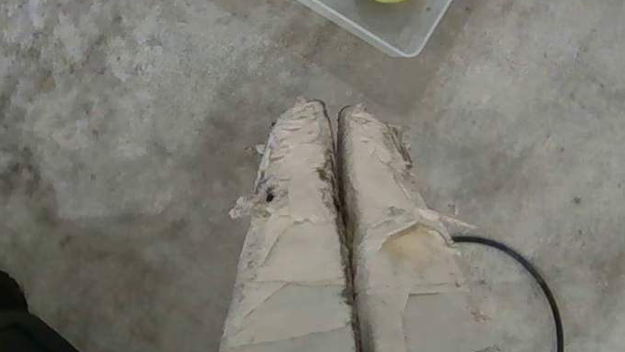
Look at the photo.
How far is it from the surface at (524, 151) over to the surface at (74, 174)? 43.8 centimeters or so.
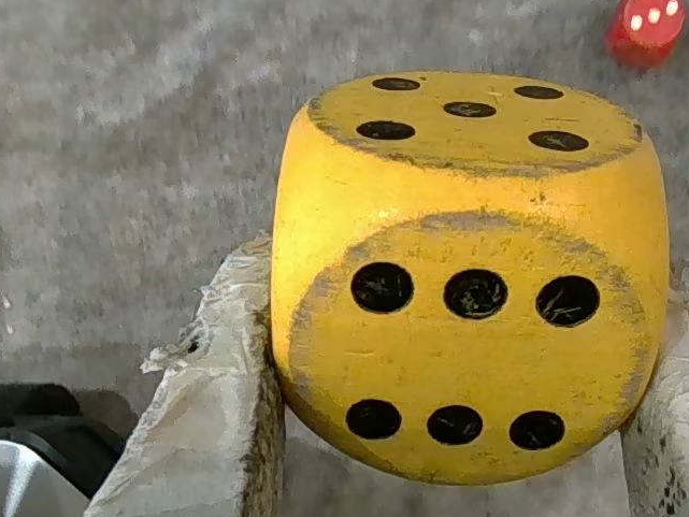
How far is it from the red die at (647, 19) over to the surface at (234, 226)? 37.6 centimeters or so.
